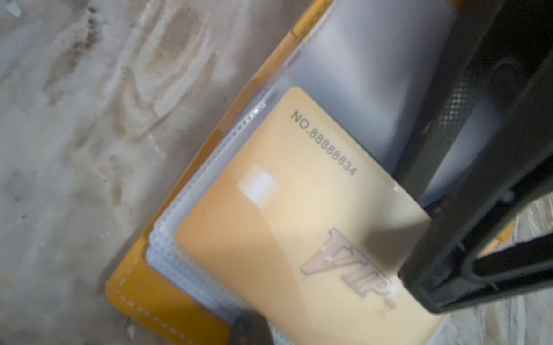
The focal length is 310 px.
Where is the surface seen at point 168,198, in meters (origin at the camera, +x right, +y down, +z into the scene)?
(-0.034, 0.008, 0.095)

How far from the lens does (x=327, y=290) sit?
3.83 inches

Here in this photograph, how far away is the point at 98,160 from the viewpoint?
0.090 m

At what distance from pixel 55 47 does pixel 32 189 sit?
1.57 inches

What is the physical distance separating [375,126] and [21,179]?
4.10 inches

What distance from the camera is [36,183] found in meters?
0.082

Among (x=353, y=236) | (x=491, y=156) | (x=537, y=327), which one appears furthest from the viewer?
(x=537, y=327)

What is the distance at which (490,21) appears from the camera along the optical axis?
0.304 feet

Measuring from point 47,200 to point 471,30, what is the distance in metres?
0.132

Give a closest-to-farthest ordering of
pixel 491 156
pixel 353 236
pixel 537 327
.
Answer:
pixel 491 156, pixel 353 236, pixel 537 327

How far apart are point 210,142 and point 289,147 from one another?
2.5cm

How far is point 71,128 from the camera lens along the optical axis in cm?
8.8

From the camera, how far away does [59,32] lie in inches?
3.52

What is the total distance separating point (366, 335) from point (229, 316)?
43 mm

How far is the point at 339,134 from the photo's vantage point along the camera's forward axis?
94mm

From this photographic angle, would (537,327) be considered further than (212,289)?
Yes

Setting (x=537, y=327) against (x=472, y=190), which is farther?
(x=537, y=327)

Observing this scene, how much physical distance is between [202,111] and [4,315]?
0.075m

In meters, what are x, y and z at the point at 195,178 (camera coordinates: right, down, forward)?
(-0.024, 0.002, 0.089)

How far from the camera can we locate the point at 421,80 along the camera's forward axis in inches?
4.27

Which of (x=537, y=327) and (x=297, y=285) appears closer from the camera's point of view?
(x=297, y=285)

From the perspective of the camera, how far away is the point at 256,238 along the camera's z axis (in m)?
0.091

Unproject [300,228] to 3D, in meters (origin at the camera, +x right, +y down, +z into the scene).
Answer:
(0.007, 0.015, 0.093)
